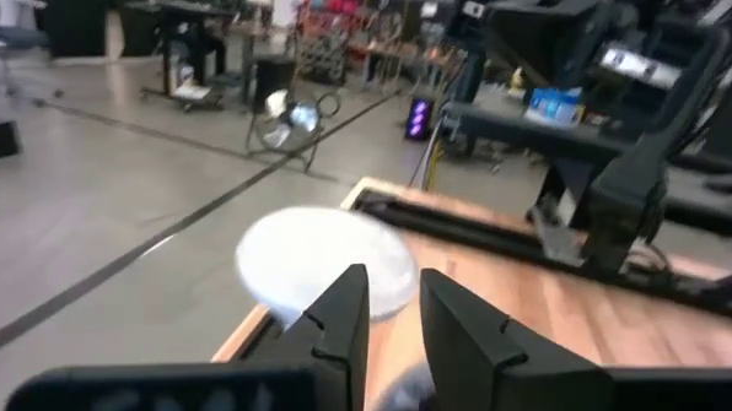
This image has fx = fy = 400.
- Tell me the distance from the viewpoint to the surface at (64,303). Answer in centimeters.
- 144.6 cm
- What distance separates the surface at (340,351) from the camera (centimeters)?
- 6.1 cm
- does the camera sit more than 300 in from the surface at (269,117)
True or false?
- false
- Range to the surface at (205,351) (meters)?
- 1.363 m
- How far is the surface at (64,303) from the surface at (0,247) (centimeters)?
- 51.9 cm
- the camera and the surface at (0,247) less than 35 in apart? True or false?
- false
